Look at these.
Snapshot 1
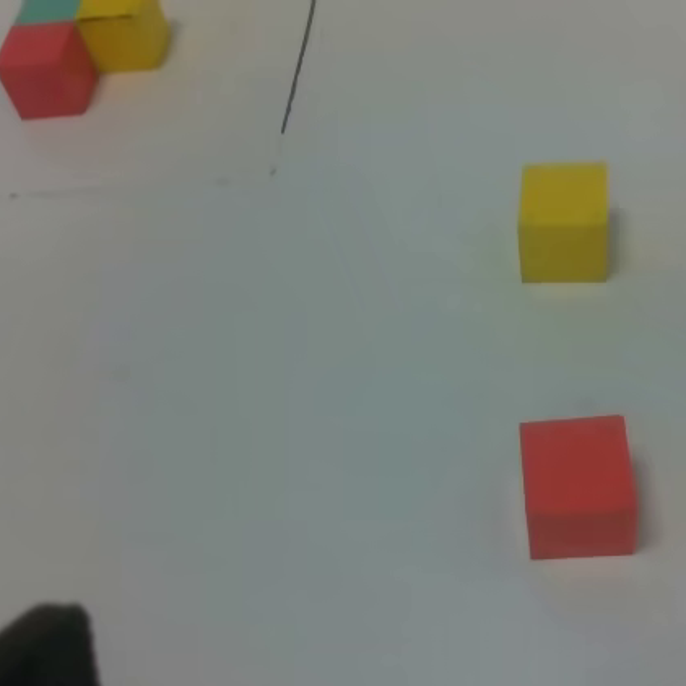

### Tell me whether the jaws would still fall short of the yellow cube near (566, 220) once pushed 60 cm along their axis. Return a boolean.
false

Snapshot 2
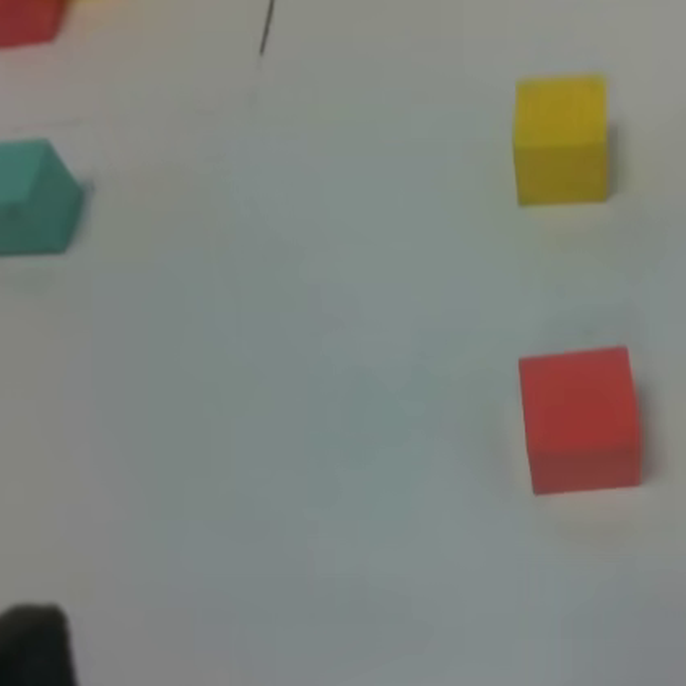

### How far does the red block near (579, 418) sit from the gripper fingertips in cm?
24.0

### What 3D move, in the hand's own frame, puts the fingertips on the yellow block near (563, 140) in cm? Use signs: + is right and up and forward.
[+7.1, +0.9, +32.9]

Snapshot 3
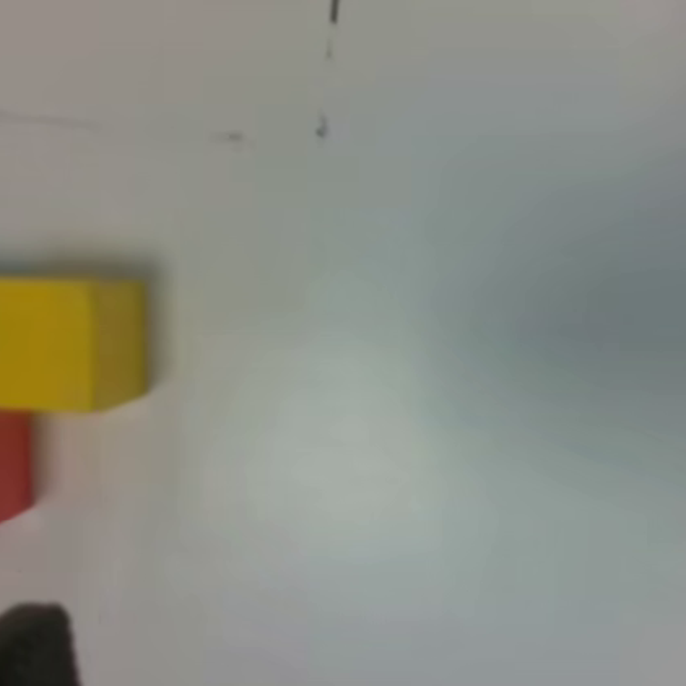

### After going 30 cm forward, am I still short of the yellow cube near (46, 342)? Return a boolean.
false

